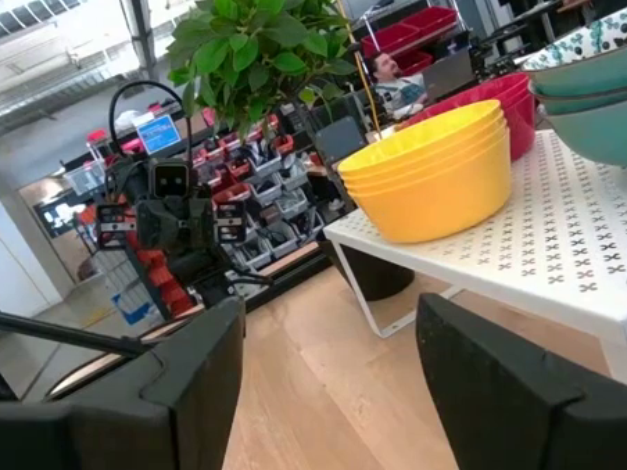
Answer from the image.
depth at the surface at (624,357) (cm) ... 17.9
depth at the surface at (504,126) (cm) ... 29.1
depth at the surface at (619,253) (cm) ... 19.9
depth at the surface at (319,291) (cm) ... 68.8
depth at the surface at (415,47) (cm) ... 507.0
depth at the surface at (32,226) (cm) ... 481.7
